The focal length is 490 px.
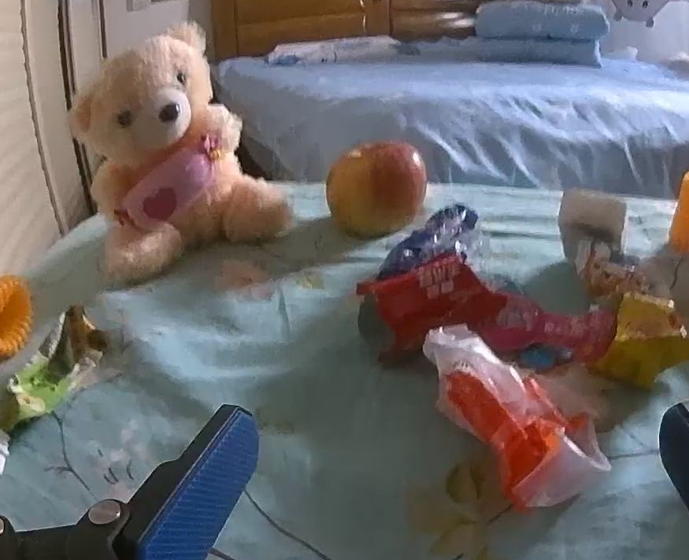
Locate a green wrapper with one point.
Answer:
(39,391)

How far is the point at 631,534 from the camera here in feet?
0.546

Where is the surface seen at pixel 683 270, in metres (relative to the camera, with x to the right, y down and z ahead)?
(0.271, -0.007, 0.324)

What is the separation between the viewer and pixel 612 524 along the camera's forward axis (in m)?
0.174

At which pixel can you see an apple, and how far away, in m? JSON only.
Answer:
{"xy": [374, 186], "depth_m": 0.382}

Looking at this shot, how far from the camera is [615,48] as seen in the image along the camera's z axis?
1866 millimetres

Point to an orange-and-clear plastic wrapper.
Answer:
[509, 423]

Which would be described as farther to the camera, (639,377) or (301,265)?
(301,265)

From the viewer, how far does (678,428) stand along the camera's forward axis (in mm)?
82

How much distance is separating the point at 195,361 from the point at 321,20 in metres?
2.421

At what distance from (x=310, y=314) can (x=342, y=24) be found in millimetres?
2429

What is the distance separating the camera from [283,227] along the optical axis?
0.433m

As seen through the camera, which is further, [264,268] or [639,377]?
[264,268]

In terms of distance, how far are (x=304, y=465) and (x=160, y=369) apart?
0.400 ft

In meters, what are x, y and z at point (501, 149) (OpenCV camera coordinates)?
(0.197, -0.170, 0.587)

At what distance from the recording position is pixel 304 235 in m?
0.436

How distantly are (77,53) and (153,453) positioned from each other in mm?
2130

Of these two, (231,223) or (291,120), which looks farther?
(291,120)

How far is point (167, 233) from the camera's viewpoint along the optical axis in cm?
39.1

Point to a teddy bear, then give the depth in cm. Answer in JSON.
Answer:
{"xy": [169, 146], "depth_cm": 36.3}

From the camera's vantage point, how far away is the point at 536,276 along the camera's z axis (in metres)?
0.349
